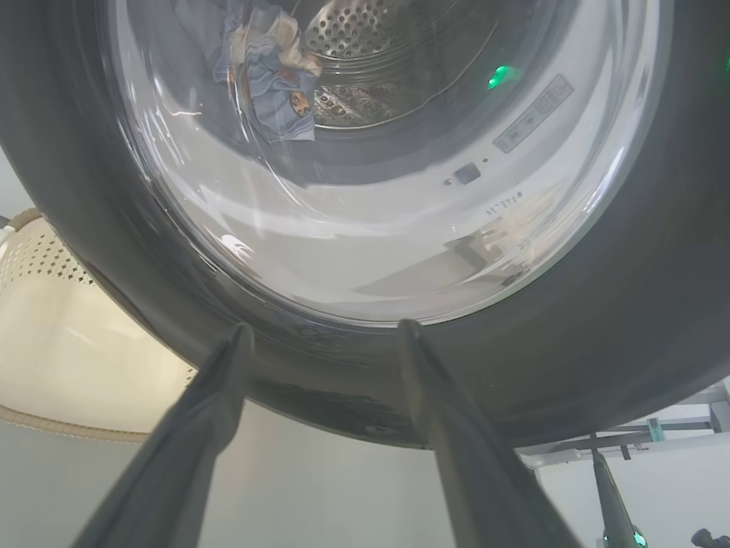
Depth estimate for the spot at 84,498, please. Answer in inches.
It's about 14.6 in away.

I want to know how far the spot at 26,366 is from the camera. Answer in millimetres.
I'd say 379 mm.

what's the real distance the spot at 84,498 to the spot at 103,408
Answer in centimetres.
roughly 9.8 cm

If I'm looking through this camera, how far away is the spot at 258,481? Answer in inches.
It's roughly 21.1 in from the lens.

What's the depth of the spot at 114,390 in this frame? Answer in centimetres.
Its depth is about 44.3 cm.

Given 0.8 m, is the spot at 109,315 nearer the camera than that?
yes

